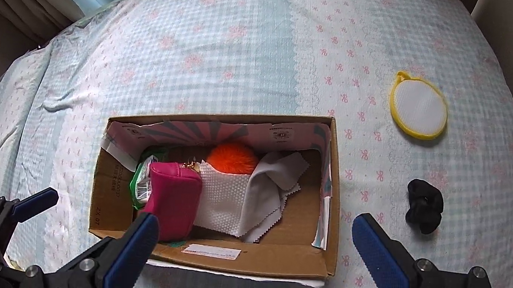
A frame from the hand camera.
[request] If the photo is rotated 90 degrees clockwise, which ends up farther right: the crumpled black scrunchie or the orange pompom?
1: the crumpled black scrunchie 2: the orange pompom
[reply] 2
[request] Would shoving the crumpled black scrunchie leftward bring it closer to the middle of the picture?
1: yes 2: no
[reply] 1
[request] To move the view from the orange pompom over to the crumpled black scrunchie, should the frame pan right or left?
1: left 2: right
[reply] 2
